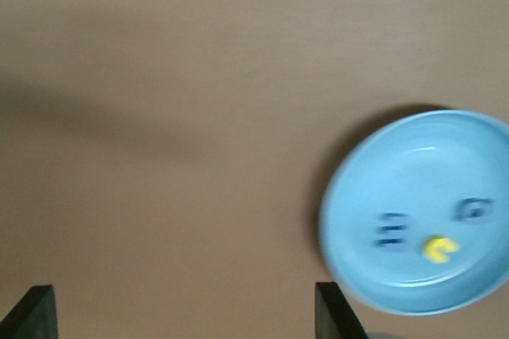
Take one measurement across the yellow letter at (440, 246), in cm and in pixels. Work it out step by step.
Actual span ≈ 2.8 cm
Edge pixels: (428, 260), (448, 238)
Apparent span = sqrt((448 - 428)^2 + (260 - 238)^2) = 30 px
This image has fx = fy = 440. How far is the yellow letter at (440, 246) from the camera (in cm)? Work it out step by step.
Distance from the camera = focal length * actual span / apparent span = 440 * 2.8 / 30 = 41.1 cm
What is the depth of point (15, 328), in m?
0.120
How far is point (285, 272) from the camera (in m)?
0.420
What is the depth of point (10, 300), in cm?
41.6
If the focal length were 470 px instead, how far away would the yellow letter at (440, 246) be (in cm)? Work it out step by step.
Distance from the camera = focal length * actual span / apparent span = 470 * 2.8 / 30 = 43.9 cm
